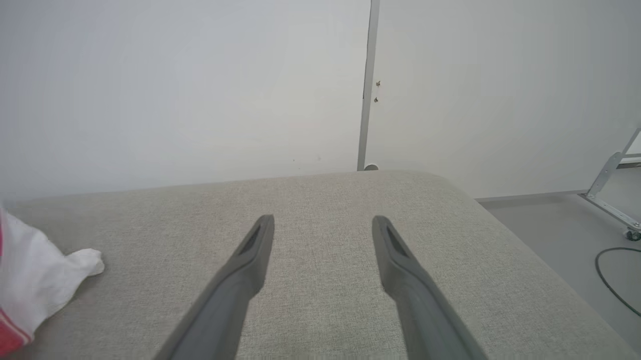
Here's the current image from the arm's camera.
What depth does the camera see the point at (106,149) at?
about 20.4 inches
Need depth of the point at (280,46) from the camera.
about 18.7 inches
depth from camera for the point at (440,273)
about 10.0 inches
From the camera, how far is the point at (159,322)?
about 8.0 inches
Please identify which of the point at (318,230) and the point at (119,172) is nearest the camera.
the point at (318,230)
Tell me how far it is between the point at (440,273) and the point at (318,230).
about 5.5 inches
